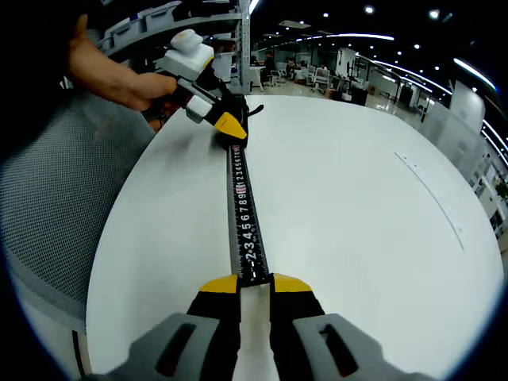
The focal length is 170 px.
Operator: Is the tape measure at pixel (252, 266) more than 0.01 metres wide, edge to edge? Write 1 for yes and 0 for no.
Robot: 1
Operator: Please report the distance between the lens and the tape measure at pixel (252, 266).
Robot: 122 millimetres.
